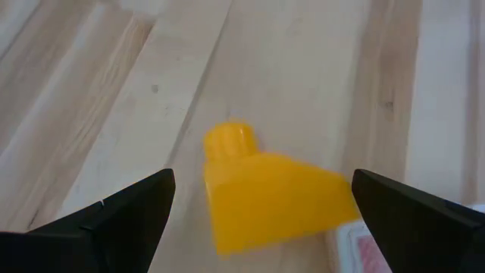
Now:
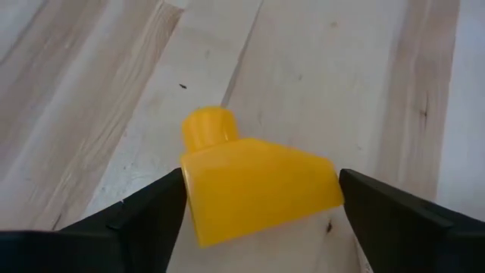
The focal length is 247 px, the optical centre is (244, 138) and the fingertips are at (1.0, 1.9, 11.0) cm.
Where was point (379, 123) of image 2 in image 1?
[345, 117]
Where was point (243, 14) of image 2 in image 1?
[212, 21]
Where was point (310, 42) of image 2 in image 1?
[276, 43]
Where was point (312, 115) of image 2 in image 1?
[279, 111]
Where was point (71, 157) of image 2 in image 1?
[51, 155]
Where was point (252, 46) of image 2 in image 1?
[221, 50]
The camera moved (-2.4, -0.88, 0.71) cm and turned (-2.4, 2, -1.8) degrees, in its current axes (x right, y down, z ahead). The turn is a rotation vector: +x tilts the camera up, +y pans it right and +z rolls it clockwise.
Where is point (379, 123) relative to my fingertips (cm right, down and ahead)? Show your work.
Match in image 1: (345, 117)
Lens distortion: small
Corrected for the turn = (345, 117) rotated by (2.4, -2, 1.8) degrees = (336, 110)
Parallax in x = 336 − 379 = -43 px
Pixels from centre = 336 − 244 = 92 px
Depth = (focal length × move right − pixels from centre × move ahead) ÷ parallax = (247 × (-2.4) − 92 × 0.71) ÷ (-43) = (-592.8 − 65.32) ÷ (-43) = -658.12 ÷ (-43) = 15.3 cm
Right of the camera = (x − centre x) × depth ÷ focal length = (379 − 244) × 15.3 ÷ 247 = 8.4 cm
Down from the camera = (y − centre y) × depth ÷ focal length = (123 − 138) × 15.3 ÷ 247 = -0.9 cm
Offset = (right, down, depth) − fingertips = (8.4, -0.9, 15.3) − (1.0, 1.9, 11.0) = (7.4, -2.8, 4.3) cm
Between the fingers? no
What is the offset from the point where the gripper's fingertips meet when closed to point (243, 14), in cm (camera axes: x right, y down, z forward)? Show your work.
Match in image 1: (212, 21)
Lens distortion: small
Corrected for the turn = (212, 21) rotated by (2.4, -2, 1.8) degrees = (206, 6)
Parallax in x = 206 − 243 = -37 px
Pixels from centre = 206 − 244 = -38 px
Depth = (focal length × move right − pixels from centre × move ahead) ÷ parallax = (247 × (-2.4) − (-38) × 0.71) ÷ (-37) = (-592.8 − (-26.98)) ÷ (-37) = -565.82 ÷ (-37) = 15.3 cm
Right of the camera = (x − centre x) × depth ÷ focal length = (243 − 244) × 15.3 ÷ 247 = -0.1 cm
Down from the camera = (y − centre y) × depth ÷ focal length = (14 − 138) × 15.3 ÷ 247 = -7.7 cm
Offset = (right, down, depth) − fingertips = (-0.1, -7.7, 15.3) − (1.0, 1.9, 11.0) = (-1.1, -9.6, 4.3) cm
Between the fingers? no
